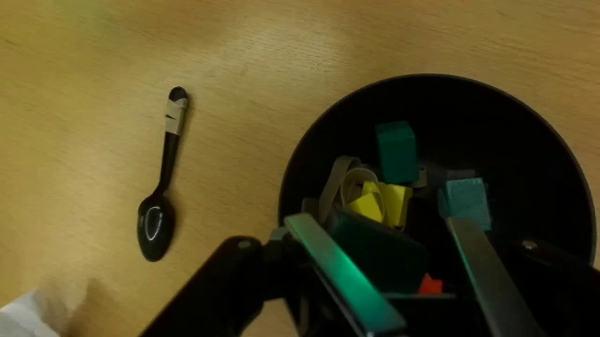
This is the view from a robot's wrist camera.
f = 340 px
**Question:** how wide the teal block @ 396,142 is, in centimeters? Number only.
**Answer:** 2.4

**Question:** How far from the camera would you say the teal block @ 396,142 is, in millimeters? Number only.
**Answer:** 228

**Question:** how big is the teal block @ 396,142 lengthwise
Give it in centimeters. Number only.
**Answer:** 4.3

